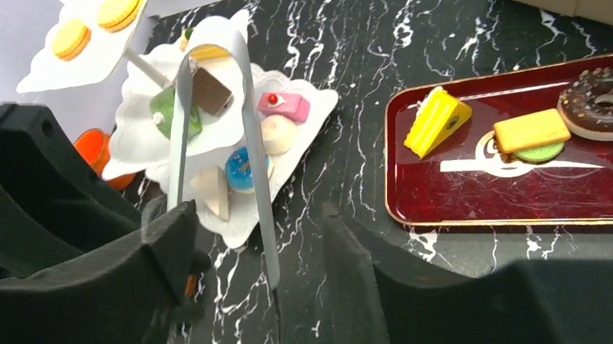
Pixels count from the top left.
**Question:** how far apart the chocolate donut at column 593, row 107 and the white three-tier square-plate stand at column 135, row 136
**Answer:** Approximately 472 millimeters.

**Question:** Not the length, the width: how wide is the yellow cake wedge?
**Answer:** I'd estimate 44 millimeters.

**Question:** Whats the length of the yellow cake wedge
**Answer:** Roughly 72 millimeters at its longest.

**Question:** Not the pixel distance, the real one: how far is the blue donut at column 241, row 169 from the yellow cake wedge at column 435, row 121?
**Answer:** approx 246 millimeters

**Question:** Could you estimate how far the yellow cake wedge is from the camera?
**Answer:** Maybe 379 millimeters.

